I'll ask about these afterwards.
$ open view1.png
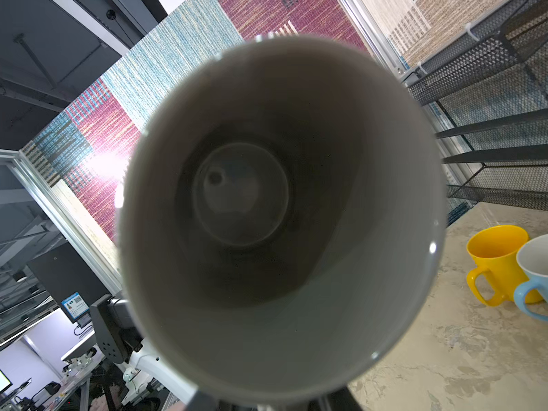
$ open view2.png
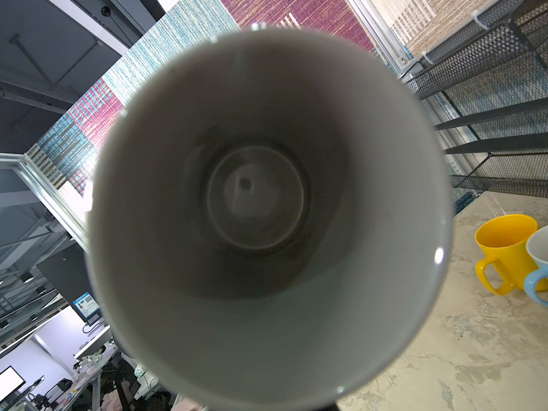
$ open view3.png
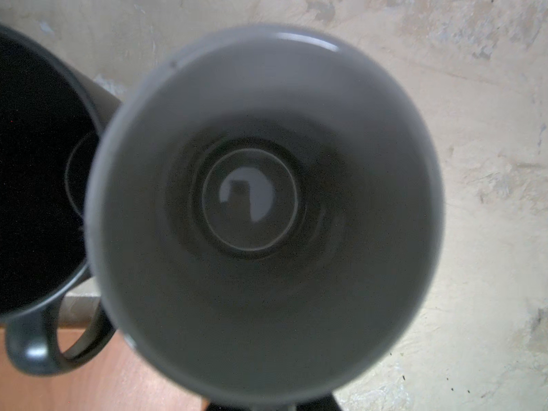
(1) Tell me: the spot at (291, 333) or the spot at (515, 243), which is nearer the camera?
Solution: the spot at (291, 333)
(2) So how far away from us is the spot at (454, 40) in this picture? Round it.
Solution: 18 cm
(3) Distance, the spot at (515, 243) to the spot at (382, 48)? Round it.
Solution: 20 cm
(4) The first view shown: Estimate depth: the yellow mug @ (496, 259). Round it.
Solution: 37 cm
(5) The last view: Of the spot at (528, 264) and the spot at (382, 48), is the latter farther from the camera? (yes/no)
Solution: no
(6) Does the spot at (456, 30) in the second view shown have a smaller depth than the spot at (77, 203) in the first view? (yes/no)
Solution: yes
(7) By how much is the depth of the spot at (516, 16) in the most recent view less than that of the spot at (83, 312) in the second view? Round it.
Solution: 57 cm
